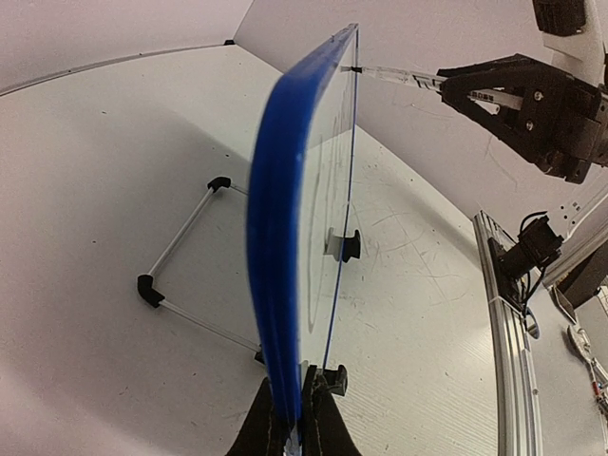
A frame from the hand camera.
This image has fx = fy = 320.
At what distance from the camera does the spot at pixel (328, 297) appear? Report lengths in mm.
303 millimetres.
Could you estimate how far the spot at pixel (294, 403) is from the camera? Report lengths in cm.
6.2 centimetres.
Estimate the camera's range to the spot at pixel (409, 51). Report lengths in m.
0.593 metres.
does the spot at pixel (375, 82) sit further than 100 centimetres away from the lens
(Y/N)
N.
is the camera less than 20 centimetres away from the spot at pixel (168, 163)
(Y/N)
N.
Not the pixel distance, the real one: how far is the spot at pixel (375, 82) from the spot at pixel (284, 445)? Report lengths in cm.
70.6 centimetres.
